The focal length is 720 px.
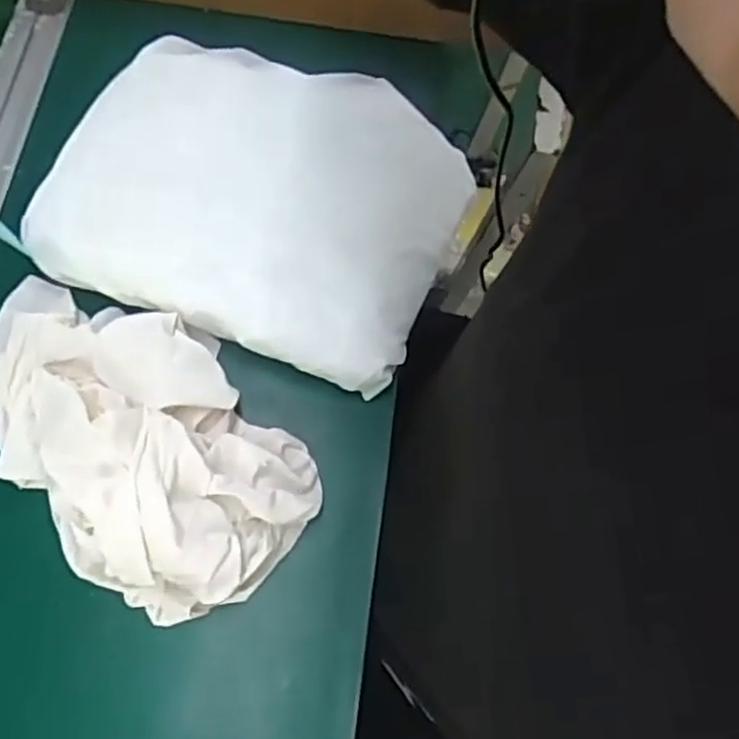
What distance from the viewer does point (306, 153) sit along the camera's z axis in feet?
1.652

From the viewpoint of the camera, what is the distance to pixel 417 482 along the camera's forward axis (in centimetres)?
52.9

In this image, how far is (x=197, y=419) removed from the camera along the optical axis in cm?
43.4

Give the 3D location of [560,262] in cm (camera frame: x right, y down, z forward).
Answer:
(12.9, -7.2, 48.0)

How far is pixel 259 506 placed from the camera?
42.0cm

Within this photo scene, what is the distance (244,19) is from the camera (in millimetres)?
585

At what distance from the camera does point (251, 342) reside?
1.555 feet

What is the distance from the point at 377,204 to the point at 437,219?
4.4 centimetres

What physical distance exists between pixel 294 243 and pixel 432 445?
0.580 feet

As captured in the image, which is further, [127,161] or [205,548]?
[127,161]

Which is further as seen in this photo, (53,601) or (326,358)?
(53,601)

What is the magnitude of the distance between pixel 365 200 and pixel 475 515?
0.241m

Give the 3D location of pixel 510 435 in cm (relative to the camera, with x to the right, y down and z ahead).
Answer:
(10.5, 4.9, 53.0)

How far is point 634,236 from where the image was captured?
1.528 feet

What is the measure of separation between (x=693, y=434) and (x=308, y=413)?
0.899 ft

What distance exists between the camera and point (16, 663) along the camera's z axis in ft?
1.933

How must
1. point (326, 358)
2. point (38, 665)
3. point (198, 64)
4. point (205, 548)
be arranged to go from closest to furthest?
point (205, 548) < point (326, 358) < point (198, 64) < point (38, 665)

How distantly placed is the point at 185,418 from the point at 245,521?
0.232ft

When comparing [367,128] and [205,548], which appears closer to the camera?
[205,548]

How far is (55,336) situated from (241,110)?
0.658ft

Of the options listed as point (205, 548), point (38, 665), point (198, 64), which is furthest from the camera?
point (38, 665)

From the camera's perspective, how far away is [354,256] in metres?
0.485

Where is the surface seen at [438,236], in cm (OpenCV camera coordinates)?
(4.8, -9.3, 50.0)
